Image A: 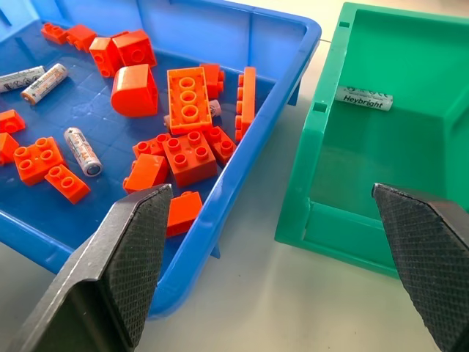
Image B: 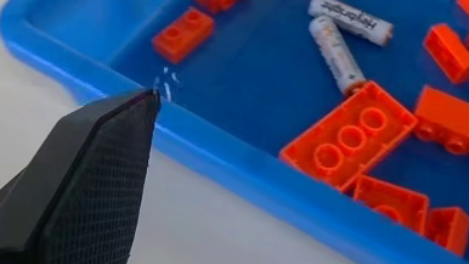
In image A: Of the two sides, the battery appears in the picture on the left.
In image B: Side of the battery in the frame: right.
